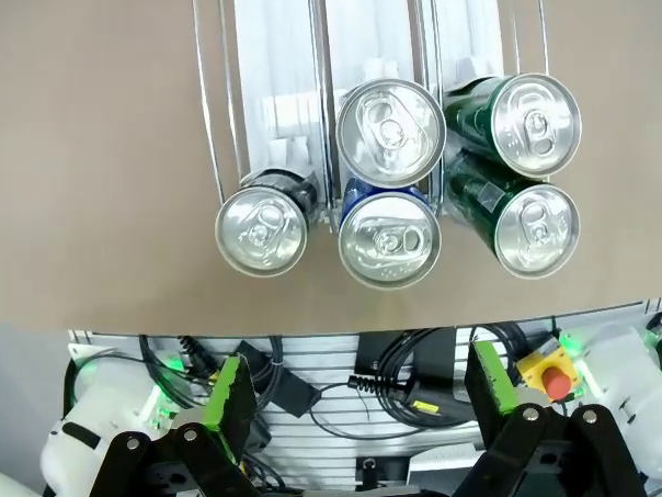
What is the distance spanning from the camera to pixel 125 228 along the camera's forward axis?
35.5 cm

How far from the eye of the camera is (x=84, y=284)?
382mm

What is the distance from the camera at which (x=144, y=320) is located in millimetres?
392

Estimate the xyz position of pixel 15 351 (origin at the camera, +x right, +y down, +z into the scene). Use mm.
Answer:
(-1724, 563, 1638)

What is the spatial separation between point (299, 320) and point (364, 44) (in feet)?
0.834

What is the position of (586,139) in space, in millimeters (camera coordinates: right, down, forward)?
(231, -98, 298)

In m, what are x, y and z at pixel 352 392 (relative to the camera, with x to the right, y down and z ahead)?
(0.033, 0.221, 0.585)

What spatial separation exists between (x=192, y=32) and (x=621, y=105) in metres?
0.391

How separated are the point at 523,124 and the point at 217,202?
0.259 meters

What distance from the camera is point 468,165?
0.849ft

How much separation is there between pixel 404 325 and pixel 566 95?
26.2 centimetres

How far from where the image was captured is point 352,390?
22.99 inches

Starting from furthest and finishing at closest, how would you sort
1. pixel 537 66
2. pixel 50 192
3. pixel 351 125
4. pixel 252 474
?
1. pixel 252 474
2. pixel 50 192
3. pixel 537 66
4. pixel 351 125

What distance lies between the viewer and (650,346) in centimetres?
51.0

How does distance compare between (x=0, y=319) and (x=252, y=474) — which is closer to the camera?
(x=0, y=319)

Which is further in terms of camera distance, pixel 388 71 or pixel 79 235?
pixel 79 235

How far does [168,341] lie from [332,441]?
0.320 meters

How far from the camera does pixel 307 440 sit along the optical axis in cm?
62.8

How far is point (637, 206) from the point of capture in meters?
0.315

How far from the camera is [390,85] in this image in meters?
0.170

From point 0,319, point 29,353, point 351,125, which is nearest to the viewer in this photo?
point 351,125

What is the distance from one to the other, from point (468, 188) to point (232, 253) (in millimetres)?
150

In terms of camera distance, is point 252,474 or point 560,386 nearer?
point 560,386
